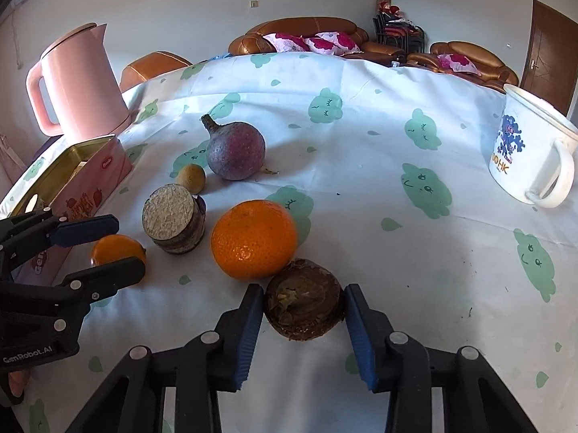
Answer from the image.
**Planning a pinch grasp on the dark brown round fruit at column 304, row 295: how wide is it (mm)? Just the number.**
37

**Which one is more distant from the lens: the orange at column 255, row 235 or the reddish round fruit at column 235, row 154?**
reddish round fruit

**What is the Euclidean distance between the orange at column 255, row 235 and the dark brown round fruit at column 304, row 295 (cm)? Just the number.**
3.8

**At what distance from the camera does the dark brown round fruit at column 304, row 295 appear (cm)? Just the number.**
10.7

